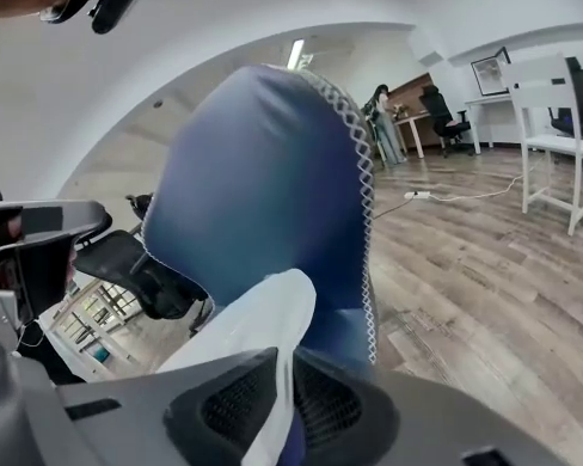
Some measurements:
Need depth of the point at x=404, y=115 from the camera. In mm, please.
About 3048 millimeters
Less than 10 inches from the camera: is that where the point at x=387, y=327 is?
No
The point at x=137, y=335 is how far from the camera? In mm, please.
About 1342 millimeters
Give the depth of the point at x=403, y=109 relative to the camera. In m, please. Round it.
About 3.00 meters
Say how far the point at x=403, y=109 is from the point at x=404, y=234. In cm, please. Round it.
About 355 centimeters
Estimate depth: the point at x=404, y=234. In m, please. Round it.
About 1.03 meters
